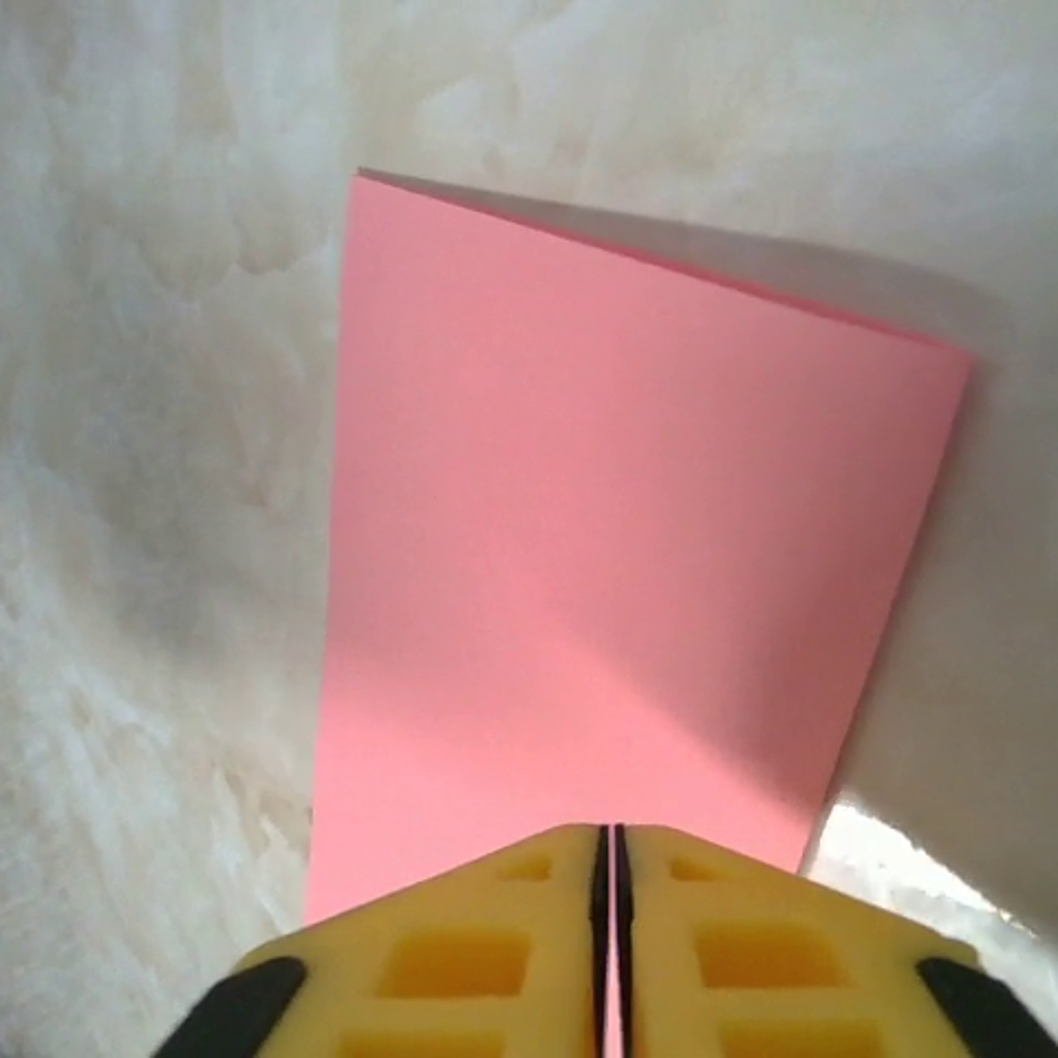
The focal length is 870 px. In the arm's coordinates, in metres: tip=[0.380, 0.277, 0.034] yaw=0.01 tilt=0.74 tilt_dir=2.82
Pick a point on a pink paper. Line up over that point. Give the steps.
Pink paper: at (635, 483)
Spot straight below the gripper: (728, 786)
Error right in the picture ≈ -0.014 m
Error up in the picture ≈ 0.037 m
Picture right, in the arm's axes = (cos(yaw), sin(yaw)) = (cos(0.01), sin(0.01)) = (1.000, 0.010)
Picture up, in the arm's axes = (-sin(yaw), cos(yaw)) = (-0.010, 1.000)
Move = error right × picture right + error up × picture up = -0.014 × (1.000, 0.010) + 0.037 × (-0.010, 1.000) = (-0.014, 0.037) m
Target = tip + move = (0.380, 0.277) + (-0.014, 0.037) = (0.366, 0.314) m
Length of the move = √((-0.014)² + 0.037²) = 0.040 m
Lined up before the move (within 0.02 m)? 0.040 ≥ 0.02, so no
